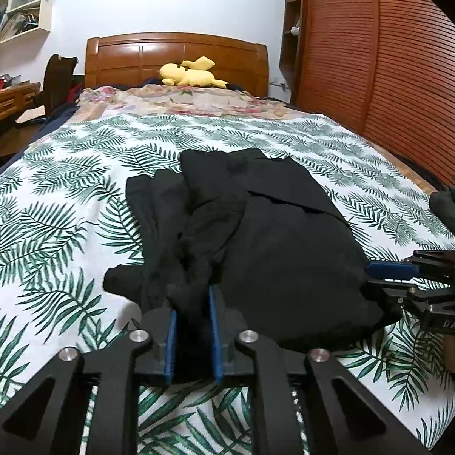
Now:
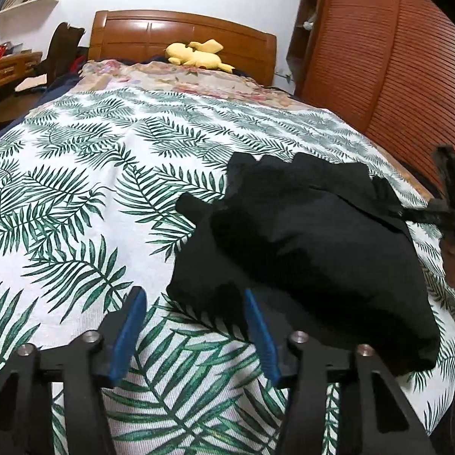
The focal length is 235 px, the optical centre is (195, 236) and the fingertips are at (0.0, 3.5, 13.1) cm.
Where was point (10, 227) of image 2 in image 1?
[8, 262]
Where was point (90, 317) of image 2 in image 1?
[65, 339]
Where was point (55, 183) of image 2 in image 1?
[47, 219]
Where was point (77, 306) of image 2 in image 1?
[56, 329]
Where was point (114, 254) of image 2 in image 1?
[91, 284]
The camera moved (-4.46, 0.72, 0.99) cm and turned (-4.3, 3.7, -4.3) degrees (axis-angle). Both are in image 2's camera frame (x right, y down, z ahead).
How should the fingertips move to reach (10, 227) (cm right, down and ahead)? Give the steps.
Same point in image 1: (8, 262)
Lens distortion: too large to triangulate
Depth ≈ 18.5 cm
Right of the camera ≈ -18.9 cm
Down from the camera ≈ -0.9 cm
Offset = (right, down, depth) - fingertips = (-18.9, -0.9, 18.5) - (0.0, 3.5, 13.1) = (-18.9, -4.4, 5.4) cm
Would closing now pinch that exact spot? no
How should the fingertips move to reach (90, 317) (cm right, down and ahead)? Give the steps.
Same point in image 1: (65, 339)
Lens distortion: too large to triangulate
Depth ≈ 13.9 cm
Right of the camera ≈ -7.0 cm
Down from the camera ≈ 5.4 cm
Offset = (right, down, depth) - fingertips = (-7.0, 5.4, 13.9) - (0.0, 3.5, 13.1) = (-7.0, 1.9, 0.8) cm
Would closing now pinch that exact spot? no
